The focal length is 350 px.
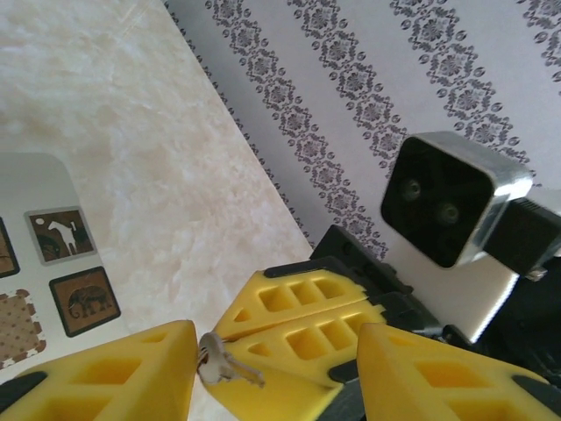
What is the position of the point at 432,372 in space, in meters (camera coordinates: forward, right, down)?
(0.072, 0.033, 0.034)

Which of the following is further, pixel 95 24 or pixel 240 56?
pixel 240 56

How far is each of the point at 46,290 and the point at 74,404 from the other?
191 millimetres

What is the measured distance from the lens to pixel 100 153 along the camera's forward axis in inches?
15.17

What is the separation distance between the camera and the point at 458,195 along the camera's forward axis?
11.9 cm

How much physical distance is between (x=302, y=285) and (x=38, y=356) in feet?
0.567

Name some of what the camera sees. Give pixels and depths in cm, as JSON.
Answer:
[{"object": "key", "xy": [223, 363], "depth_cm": 9.8}]

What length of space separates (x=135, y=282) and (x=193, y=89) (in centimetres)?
35.0

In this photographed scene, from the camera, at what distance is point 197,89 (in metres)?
0.580

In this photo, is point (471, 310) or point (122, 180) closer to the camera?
point (471, 310)

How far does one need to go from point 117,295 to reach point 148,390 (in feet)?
1.018

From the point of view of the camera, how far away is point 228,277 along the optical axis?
0.464 metres

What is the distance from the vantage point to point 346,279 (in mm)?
140

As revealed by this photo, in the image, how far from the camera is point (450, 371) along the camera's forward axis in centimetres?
7.2

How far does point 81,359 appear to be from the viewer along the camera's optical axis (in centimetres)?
7.0

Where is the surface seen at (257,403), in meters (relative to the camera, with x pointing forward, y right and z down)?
(0.101, -0.005, 0.056)

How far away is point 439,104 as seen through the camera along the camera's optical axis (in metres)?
0.548

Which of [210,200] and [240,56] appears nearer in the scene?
[210,200]
